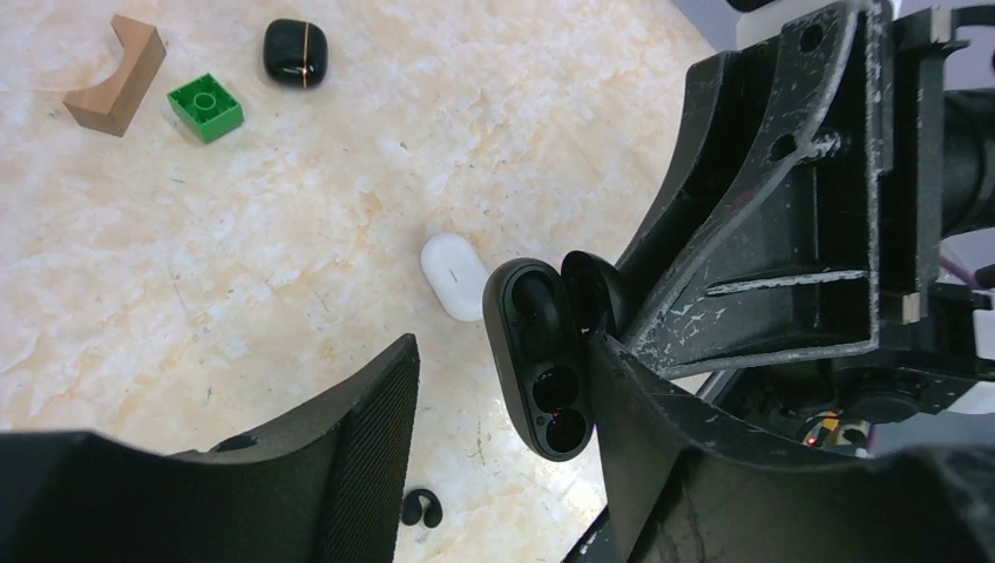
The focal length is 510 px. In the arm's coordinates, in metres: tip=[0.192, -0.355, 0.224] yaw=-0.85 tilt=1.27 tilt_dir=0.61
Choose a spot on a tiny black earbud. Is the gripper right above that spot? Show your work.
Tiny black earbud: pixel (430, 497)
Where the gripper would land: (500, 351)
Gap right in the image ≈ 0.019 m (as if seen from straight overhead; perspective puts the point's pixel left of the landing spot)
Gap up in the image ≈ -0.046 m
Image right, in the arm's axes = (cos(yaw), sin(yaw)) = (cos(-0.85), sin(-0.85)) = (0.660, -0.751)
Image up, in the arm's axes = (-sin(yaw), cos(yaw)) = (0.751, 0.660)
Move = gap right × image right + gap up × image up = 0.019 × (0.660, -0.751) + (-0.046) × (0.751, 0.660) = (-0.022, -0.045) m
Goal = tip + move = (0.192, -0.355) + (-0.022, -0.045) = (0.170, -0.400) m
Distance to move = √((-0.022)² + (-0.045)²) = 0.050 m
Lined up (within 0.02 m)? 0.050 ≥ 0.02, so no
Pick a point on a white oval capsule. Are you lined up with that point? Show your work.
White oval capsule: pixel (454, 269)
Where the gripper would land: (500, 351)
Gap right in the image ≈ 0.023 m (as if seen from straight overhead; perspective puts the point's pixel left of the landing spot)
Gap up in the image ≈ 0.102 m
Image right, in the arm's axes = (cos(yaw), sin(yaw)) = (cos(-0.85), sin(-0.85)) = (0.660, -0.751)
Image up, in the arm's axes = (-sin(yaw), cos(yaw)) = (0.751, 0.660)
Move = gap right × image right + gap up × image up = 0.023 × (0.660, -0.751) + 0.102 × (0.751, 0.660) = (0.092, 0.050) m
Goal = tip + move = (0.192, -0.355) + (0.092, 0.050) = (0.284, -0.305) m
Distance to move = √(0.092² + 0.050²) = 0.105 m
Lined up (within 0.02 m)? 0.105 ≥ 0.02, so no
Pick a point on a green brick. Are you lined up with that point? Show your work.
Green brick: pixel (205, 106)
Where the gripper would land: (500, 351)
Gap right in the image ≈ -0.154 m
Gap up in the image ≈ 0.203 m
Image right, in the arm's axes = (cos(yaw), sin(yaw)) = (cos(-0.85), sin(-0.85)) = (0.660, -0.751)
Image up, in the arm's axes = (-sin(yaw), cos(yaw)) = (0.751, 0.660)
Move = gap right × image right + gap up × image up = -0.154 × (0.660, -0.751) + 0.203 × (0.751, 0.660) = (0.051, 0.250) m
Goal = tip + move = (0.192, -0.355) + (0.051, 0.250) = (0.243, -0.105) m
Distance to move = √(0.051² + 0.250²) = 0.255 m
Lined up (within 0.02 m)? 0.255 ≥ 0.02, so no
